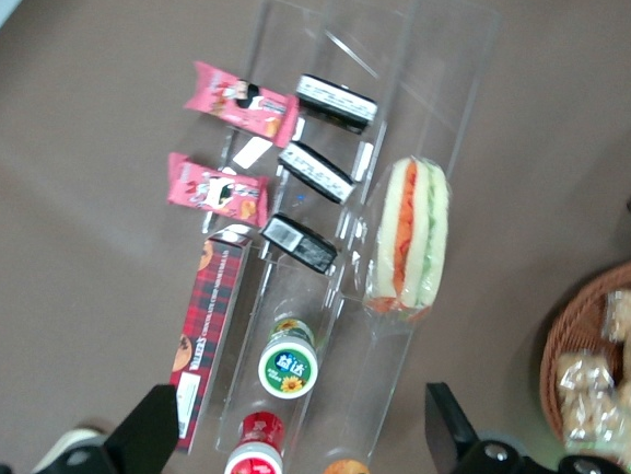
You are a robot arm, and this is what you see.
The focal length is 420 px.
> In this photo, does the surface at (523, 198) lie less than 100 centimetres from the point the shot was taken from?
a. No
b. Yes
b
> Could you estimate how far the surface at (320, 16) is from the camera?
a. 25 centimetres
b. 52 centimetres
c. 5 centimetres
d. 12 centimetres
b
> From where this photo was taken, how far away is the surface at (37, 4)?
a. 82 centimetres
b. 52 centimetres
b
> How far away from the viewer does the surface at (2, 358) sit?
a. 22 centimetres
b. 57 centimetres
c. 36 centimetres
b
